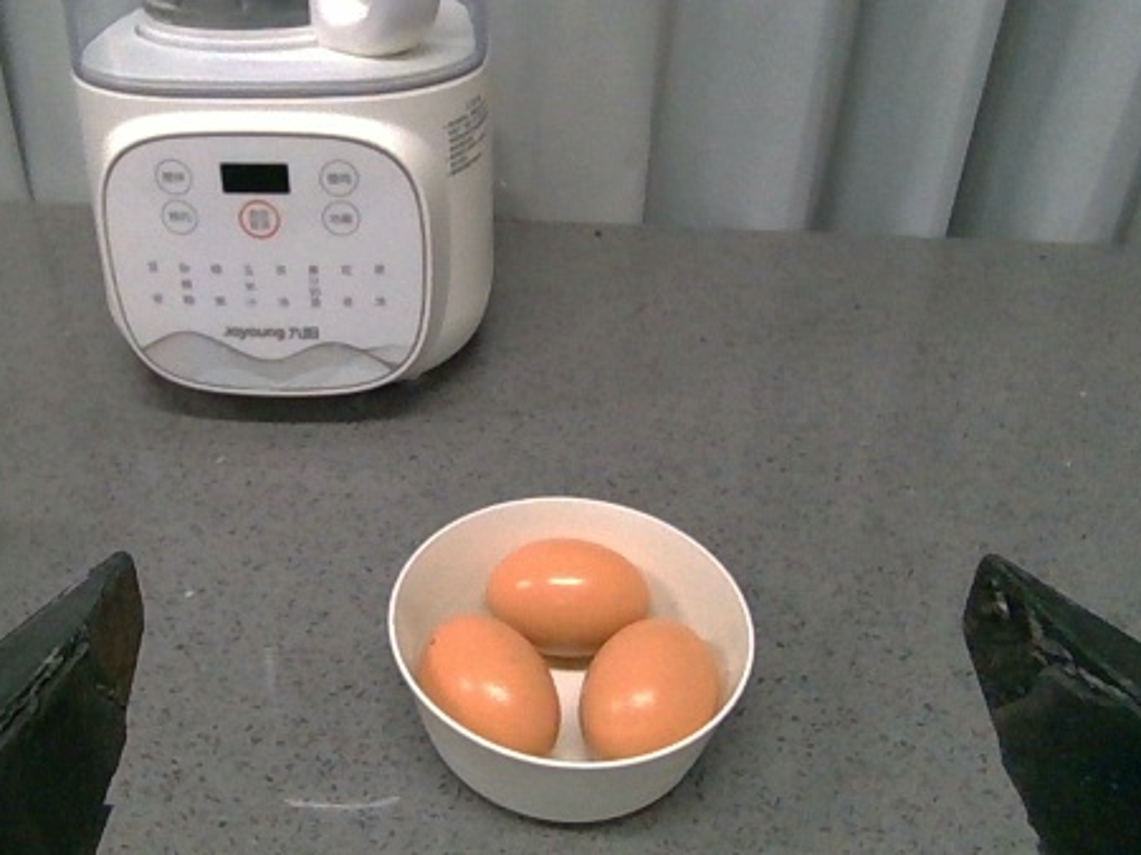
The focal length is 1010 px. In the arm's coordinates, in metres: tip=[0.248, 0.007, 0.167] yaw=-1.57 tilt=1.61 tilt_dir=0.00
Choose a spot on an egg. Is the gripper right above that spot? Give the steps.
Egg: pixel (481, 671)
Where the gripper would land: below the picture
Error right in the picture ~ -0.002 m
Error up in the picture ~ 0.154 m
Picture right, in the arm's axes = (cos(yaw), sin(yaw)) = (cos(-1.57), sin(-1.57)) = (0.001, -1.000)
Picture up, in the arm's axes = (-sin(yaw), cos(yaw)) = (1.000, 0.001)
Move = error right * picture right + error up * picture up = -0.002 * (0.001, -1.000) + 0.154 * (1.000, 0.001) = (0.154, 0.002) m
New position = tip + move = (0.248, 0.007) + (0.154, 0.002) = (0.402, 0.009) m
Length of the move = sqrt(0.154**2 + 0.002**2) = 0.154 m
Lined up (within 0.02 m)? 0.154 >= 0.02, so no
